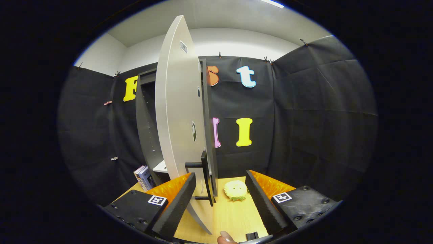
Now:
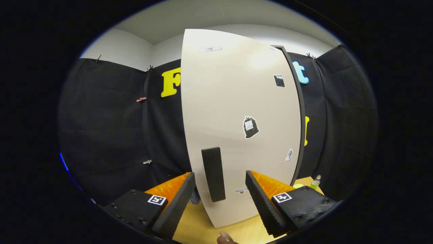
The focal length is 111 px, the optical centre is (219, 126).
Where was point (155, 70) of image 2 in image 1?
[121, 76]
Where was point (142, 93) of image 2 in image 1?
[109, 97]
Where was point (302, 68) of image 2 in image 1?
[251, 72]
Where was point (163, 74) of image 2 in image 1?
[126, 80]
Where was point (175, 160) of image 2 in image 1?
[136, 157]
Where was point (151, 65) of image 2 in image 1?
[118, 70]
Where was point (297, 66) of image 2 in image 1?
[246, 71]
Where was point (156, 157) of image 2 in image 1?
[121, 154]
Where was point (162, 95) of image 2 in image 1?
[124, 99]
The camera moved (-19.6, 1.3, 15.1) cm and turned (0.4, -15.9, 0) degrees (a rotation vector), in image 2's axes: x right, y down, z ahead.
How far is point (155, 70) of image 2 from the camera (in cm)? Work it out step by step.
Match in image 1: (121, 76)
Lens distortion: too large to triangulate
Depth by eye ~ 83.5 cm
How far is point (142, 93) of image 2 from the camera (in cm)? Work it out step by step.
Match in image 1: (109, 97)
Lens distortion: too large to triangulate
Depth by eye ~ 84.6 cm
